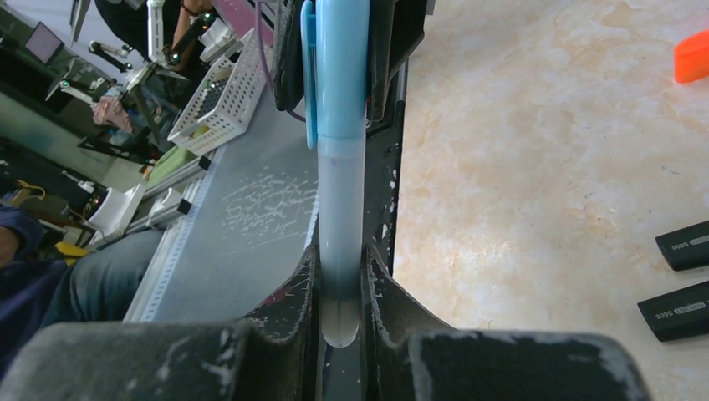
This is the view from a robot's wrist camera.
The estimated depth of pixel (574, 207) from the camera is 28.1 cm.
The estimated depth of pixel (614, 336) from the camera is 22.5 cm.
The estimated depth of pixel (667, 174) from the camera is 25.3 cm.
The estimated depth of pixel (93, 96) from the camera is 280.9 cm.
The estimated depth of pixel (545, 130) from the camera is 33.4 cm.
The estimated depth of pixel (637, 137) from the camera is 27.9 cm.
